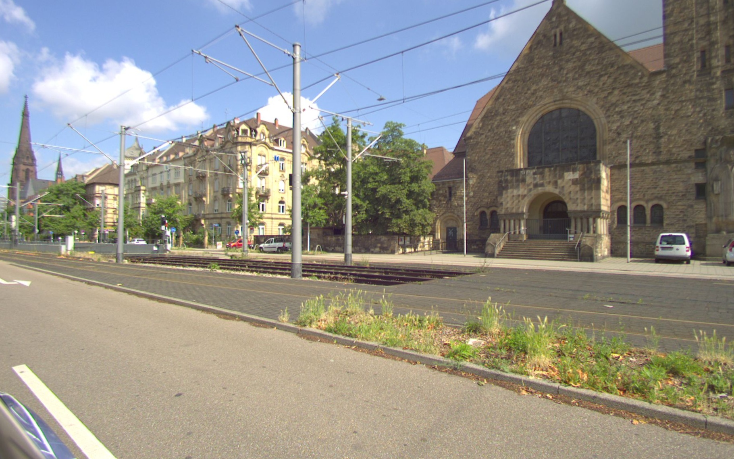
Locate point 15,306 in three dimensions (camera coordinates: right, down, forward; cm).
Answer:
(-739, 156, 824)

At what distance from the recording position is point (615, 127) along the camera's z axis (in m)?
31.1

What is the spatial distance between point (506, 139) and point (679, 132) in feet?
39.8

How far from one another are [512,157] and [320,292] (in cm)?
3088

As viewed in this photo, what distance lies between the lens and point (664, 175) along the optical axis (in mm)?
29180

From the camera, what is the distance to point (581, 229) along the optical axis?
29434 millimetres

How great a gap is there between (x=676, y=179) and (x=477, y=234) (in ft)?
49.5

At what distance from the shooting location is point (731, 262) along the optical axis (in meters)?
23.1

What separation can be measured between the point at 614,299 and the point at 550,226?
81.0 feet

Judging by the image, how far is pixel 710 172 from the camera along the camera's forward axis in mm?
27634

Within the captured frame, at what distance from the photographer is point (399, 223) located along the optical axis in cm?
3531

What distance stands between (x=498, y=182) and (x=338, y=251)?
16433 mm

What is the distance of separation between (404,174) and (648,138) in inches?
725

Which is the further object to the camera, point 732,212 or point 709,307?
point 732,212

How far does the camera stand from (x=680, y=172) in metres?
28.7

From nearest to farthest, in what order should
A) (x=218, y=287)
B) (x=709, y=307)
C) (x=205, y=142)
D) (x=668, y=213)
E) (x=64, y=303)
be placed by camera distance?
(x=709, y=307), (x=64, y=303), (x=218, y=287), (x=668, y=213), (x=205, y=142)

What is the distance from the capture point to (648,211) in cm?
2980

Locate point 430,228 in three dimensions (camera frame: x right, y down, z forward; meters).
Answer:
(5.90, -0.10, 37.80)

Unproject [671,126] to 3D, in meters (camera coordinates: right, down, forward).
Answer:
(21.48, -7.06, 29.01)

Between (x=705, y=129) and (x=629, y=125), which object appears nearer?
(x=705, y=129)

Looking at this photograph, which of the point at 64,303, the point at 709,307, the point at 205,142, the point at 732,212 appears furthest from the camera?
the point at 205,142

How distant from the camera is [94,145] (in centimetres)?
1781

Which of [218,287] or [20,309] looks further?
[218,287]
